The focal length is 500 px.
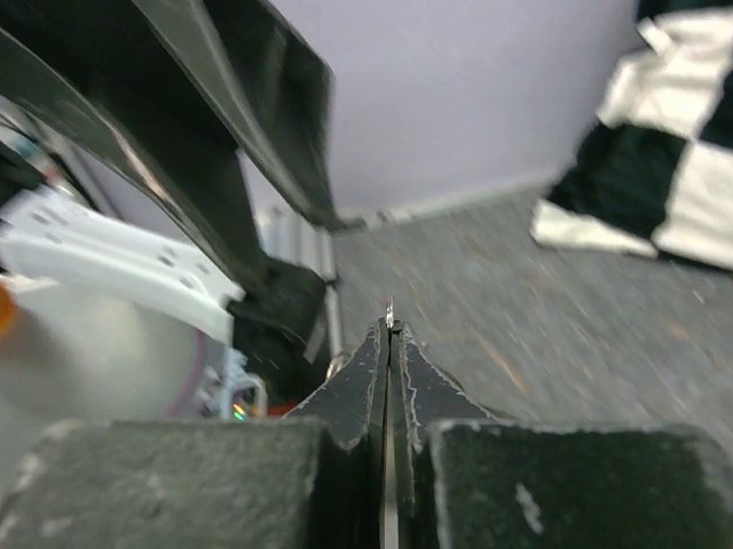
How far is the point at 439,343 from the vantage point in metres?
0.52

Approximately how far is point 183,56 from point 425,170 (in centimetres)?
60.2

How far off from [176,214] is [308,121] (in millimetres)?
57

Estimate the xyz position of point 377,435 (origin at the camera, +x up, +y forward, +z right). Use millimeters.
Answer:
(-23, 70, 2)

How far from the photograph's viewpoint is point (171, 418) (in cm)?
51.6

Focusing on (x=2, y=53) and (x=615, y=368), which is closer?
(x=2, y=53)

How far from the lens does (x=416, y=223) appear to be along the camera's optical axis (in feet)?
2.17

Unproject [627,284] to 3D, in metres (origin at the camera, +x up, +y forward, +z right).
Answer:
(-0.011, 0.523, 0.285)

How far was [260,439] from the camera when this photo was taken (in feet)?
0.11

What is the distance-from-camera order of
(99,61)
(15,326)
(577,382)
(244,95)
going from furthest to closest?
(15,326), (577,382), (99,61), (244,95)

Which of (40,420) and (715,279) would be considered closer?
(715,279)

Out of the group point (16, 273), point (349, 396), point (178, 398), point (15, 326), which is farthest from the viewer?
point (15, 326)

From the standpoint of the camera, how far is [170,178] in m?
0.16

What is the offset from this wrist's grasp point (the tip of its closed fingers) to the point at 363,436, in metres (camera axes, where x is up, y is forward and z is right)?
(-0.004, -0.084, -0.008)

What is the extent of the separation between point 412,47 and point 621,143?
0.27 m

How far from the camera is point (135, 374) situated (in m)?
0.57

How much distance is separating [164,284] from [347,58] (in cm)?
36.9

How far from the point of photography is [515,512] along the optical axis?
29 millimetres

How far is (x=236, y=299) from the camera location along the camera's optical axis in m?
0.40

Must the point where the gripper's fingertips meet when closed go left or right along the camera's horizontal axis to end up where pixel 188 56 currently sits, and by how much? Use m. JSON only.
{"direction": "left", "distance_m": 0.058}

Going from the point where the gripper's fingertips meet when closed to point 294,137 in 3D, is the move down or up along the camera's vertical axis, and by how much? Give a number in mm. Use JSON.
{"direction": "up", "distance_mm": 62}

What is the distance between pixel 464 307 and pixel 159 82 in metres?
0.42

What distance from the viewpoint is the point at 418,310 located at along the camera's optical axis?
0.56 m

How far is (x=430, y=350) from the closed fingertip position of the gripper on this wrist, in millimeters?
375

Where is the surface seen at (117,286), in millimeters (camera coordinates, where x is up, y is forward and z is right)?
(-10, 413, -202)

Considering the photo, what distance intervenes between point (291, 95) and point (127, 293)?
0.30 metres

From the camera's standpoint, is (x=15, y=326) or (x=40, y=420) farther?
(x=15, y=326)
